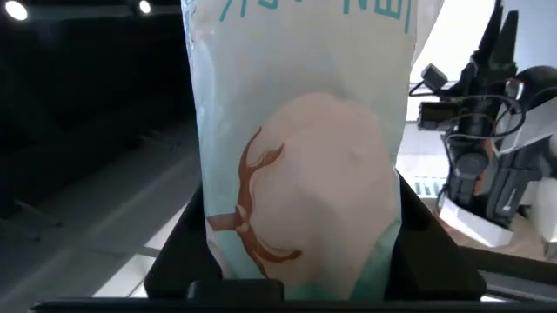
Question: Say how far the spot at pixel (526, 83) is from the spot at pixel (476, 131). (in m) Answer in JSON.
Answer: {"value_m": 0.102}

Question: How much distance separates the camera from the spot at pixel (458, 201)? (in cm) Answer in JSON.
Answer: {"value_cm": 60.6}

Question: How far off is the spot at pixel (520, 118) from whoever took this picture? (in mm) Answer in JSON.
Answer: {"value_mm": 469}

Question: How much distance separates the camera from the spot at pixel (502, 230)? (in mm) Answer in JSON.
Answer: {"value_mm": 577}

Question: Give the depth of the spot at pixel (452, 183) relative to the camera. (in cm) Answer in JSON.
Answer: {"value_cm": 59.2}

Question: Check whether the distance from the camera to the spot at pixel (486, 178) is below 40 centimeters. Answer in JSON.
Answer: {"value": false}

